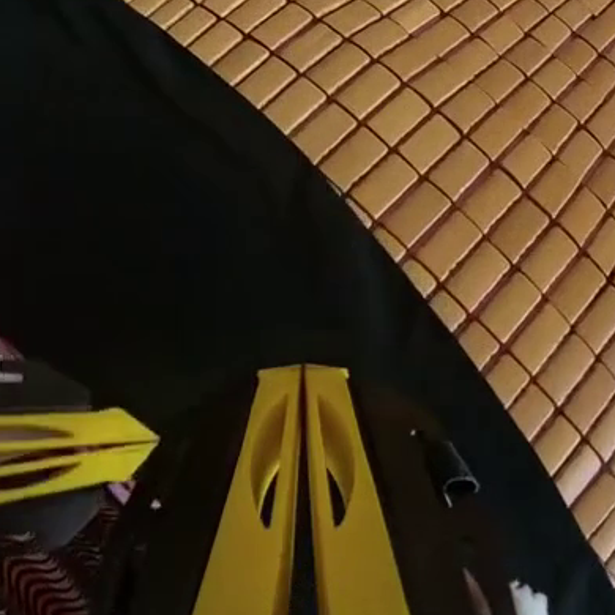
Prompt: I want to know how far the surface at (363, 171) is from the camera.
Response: Maybe 261 millimeters.

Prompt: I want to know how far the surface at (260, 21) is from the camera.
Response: Maybe 281 millimeters.

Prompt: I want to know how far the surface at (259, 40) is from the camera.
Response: Maybe 278 millimeters.

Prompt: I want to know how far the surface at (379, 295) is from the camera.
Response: Maybe 237 millimeters.

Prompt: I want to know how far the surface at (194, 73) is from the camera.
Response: Maybe 262 millimeters.

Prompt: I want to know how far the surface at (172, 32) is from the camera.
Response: Maybe 277 millimeters.

